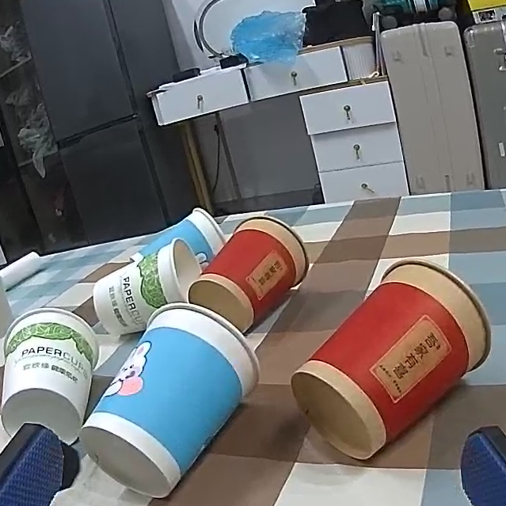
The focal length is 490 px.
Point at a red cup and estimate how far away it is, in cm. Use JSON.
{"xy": [421, 330], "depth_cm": 21.9}
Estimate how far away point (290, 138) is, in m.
2.223
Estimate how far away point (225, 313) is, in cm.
37.5
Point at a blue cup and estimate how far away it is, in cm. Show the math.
Position in the image: (184, 380)
Edges: (124, 363), (215, 435)
Apparent size = √((215 − 124)² + (435 − 363)²) = 116 px
True size ≈ 6.0 cm
Depth = focal length × true size / apparent size = 490 × 6.0 / 116 = 25.3 cm
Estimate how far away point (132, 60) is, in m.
1.968
